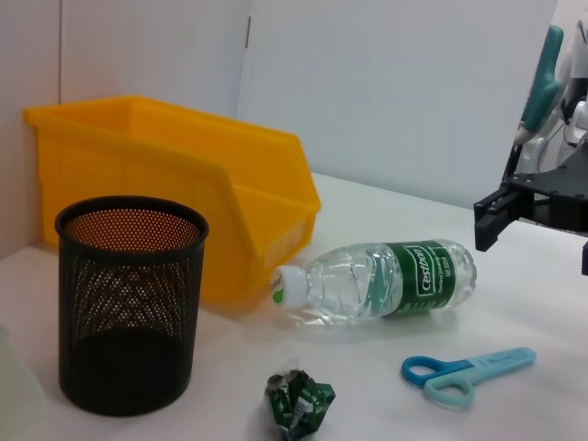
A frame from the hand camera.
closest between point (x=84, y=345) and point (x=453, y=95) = point (x=84, y=345)
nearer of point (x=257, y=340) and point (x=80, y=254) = point (x=80, y=254)
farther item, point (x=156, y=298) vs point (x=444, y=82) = point (x=444, y=82)
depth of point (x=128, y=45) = 54.6 cm
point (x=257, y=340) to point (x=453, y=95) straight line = 50.4 cm
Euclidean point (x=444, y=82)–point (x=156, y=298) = 58.6 cm
